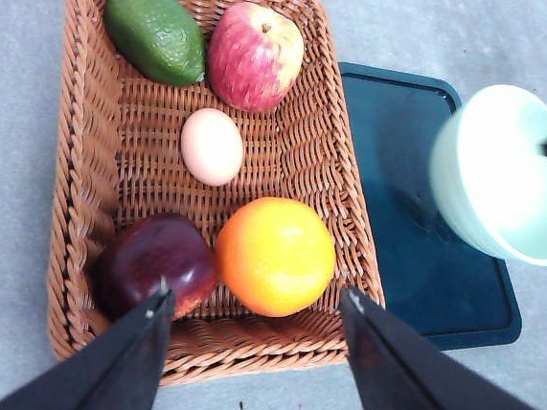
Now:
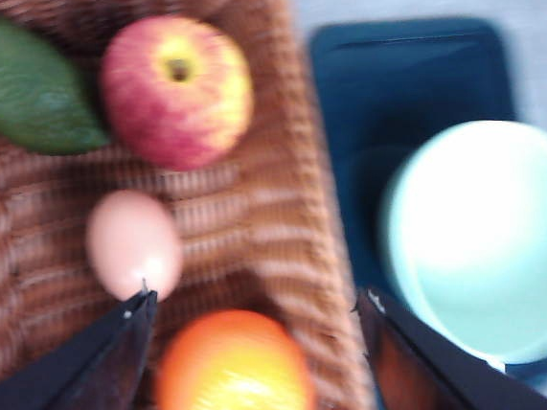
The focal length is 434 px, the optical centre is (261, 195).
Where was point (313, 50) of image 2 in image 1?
hidden
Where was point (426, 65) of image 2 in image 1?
[405, 100]
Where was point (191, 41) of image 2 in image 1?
[274, 17]
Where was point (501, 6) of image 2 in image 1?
[452, 78]
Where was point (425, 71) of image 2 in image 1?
[404, 103]
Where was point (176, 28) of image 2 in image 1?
[266, 9]
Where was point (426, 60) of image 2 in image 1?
[405, 97]
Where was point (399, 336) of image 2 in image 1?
on the gripper
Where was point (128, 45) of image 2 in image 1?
[239, 8]
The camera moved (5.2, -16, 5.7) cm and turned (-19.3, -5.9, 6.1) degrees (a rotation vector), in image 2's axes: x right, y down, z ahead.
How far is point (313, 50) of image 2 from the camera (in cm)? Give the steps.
Same point in image 1: hidden, so can't triangulate
Depth by eye ≈ 28.9 cm
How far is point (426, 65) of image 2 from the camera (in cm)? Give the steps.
Same point in image 1: (405, 100)
Lens distortion: small
With the camera's turn undone = (405, 100) rotated by (19.3, 5.9, -6.1) degrees = (462, -103)
Shift in y = -103 - 65 = -168 px
Pixels from centre = -103 - 195 = -298 px
Depth = (focal length · move down - pixels from centre · move ahead) / shift = (434 · (-16) - (-298) · 5.7) / (-168) = (-6944 - (-1698.6)) / (-168) = -5245.4 / (-168) = 31.2 cm
